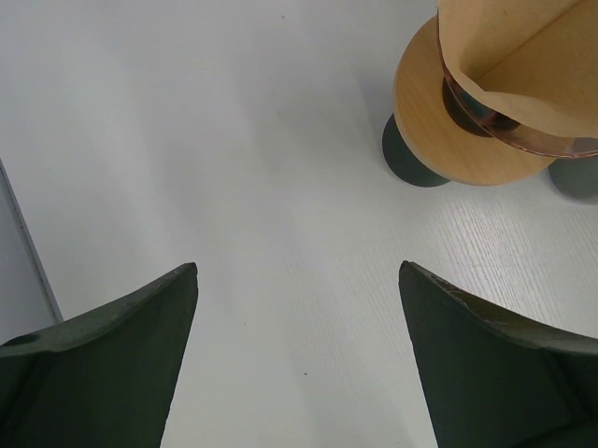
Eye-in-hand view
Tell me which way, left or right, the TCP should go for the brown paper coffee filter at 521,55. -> Right.
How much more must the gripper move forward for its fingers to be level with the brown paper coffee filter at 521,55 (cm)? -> Approx. 13.1 cm.
